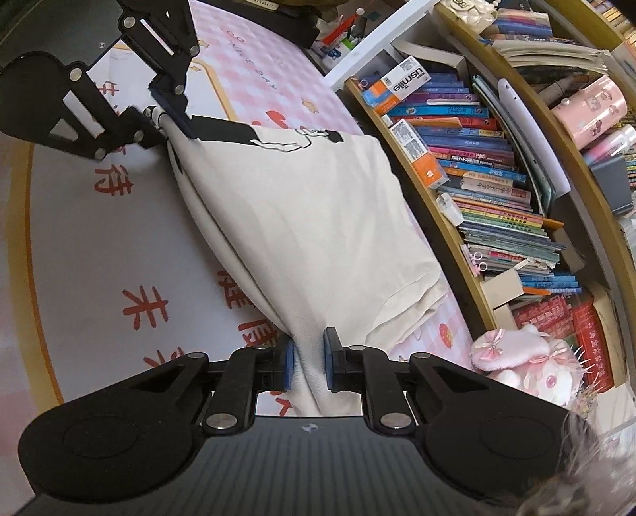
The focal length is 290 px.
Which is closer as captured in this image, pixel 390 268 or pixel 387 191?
pixel 390 268

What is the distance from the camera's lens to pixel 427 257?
33.4 cm

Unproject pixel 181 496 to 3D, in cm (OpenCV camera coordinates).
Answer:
(-2.1, 3.8, 3.4)

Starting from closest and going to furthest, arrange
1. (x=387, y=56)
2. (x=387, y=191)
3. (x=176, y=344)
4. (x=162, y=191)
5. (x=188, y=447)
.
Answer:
(x=188, y=447) < (x=176, y=344) < (x=162, y=191) < (x=387, y=191) < (x=387, y=56)

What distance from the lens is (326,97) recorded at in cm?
50.4

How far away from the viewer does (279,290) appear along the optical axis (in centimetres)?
14.8

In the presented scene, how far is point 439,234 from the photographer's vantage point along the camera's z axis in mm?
507

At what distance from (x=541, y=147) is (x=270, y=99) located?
16.12 inches

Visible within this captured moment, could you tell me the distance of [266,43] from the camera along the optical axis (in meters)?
0.471

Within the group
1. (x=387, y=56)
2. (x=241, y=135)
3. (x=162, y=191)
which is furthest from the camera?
(x=387, y=56)

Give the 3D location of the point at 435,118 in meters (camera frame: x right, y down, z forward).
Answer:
(0.261, -0.300, 0.514)

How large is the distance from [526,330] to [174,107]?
1.720 feet

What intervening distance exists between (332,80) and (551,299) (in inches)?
24.73

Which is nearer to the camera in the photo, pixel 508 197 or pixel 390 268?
pixel 390 268

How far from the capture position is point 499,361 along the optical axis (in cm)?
35.0

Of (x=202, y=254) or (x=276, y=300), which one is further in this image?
(x=202, y=254)

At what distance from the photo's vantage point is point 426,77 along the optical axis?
0.472 metres

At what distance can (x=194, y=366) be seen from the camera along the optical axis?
0.258 feet

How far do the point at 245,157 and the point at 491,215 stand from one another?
0.474 meters

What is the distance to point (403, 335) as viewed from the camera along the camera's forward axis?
264 millimetres

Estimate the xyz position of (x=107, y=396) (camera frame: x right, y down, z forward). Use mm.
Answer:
(-49, 32, 56)

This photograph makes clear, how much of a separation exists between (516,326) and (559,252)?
7.14 inches

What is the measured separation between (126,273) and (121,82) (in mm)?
190
